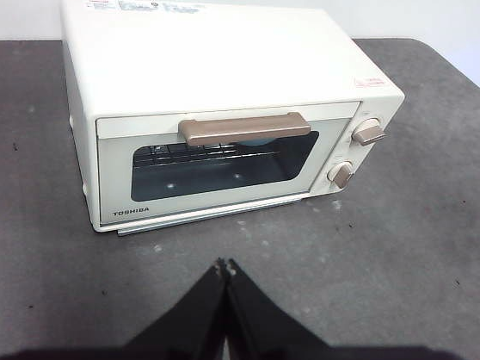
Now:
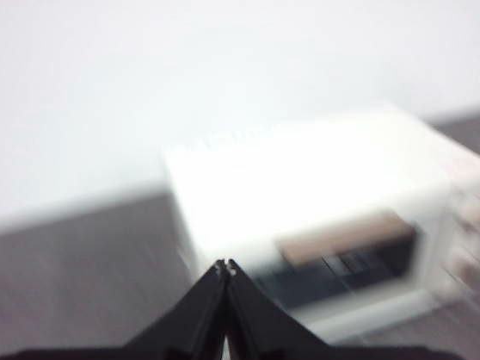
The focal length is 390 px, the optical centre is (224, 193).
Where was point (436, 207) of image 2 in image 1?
[338, 117]
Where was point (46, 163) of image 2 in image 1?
out of view
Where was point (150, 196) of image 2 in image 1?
[37, 47]
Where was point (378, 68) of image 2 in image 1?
out of view
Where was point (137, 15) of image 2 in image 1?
out of view
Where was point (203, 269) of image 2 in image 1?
[95, 137]
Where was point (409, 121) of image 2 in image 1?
[336, 24]
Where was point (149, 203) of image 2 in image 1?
[35, 55]
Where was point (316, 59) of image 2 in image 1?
out of view
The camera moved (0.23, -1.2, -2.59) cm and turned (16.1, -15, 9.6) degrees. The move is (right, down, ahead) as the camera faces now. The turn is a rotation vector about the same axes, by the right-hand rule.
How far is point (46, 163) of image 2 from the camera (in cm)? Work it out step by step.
Match in image 1: out of view, so can't triangulate
Depth by eye ≈ 76.7 cm
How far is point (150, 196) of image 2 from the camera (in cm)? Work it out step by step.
Match in image 1: (37, 47)
Lens distortion: small
With the camera's turn undone = (37, 47) rotated by (-16.1, 15, -9.6) degrees = (147, 190)
Disparity in y = 190 - 196 = -6 px, too small to triangulate
Depth by eye ≈ 84.9 cm
